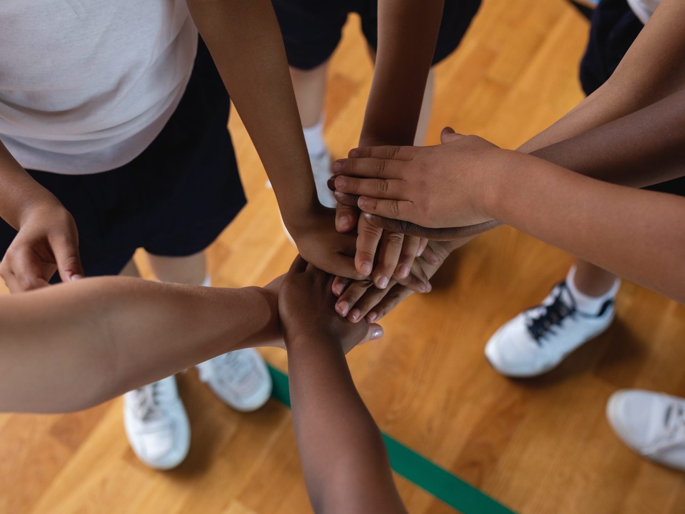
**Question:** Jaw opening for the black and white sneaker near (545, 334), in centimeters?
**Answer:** Approx. 8.5 centimeters.

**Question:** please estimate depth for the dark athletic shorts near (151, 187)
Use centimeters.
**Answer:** Approx. 78.7 centimeters.

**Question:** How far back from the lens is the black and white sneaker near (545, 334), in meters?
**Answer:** Approx. 1.067 meters.

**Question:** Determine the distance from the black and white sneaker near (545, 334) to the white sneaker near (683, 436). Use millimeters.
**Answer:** Approx. 222 millimeters.

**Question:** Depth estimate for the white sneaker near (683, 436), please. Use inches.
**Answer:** Approx. 39.9 inches.

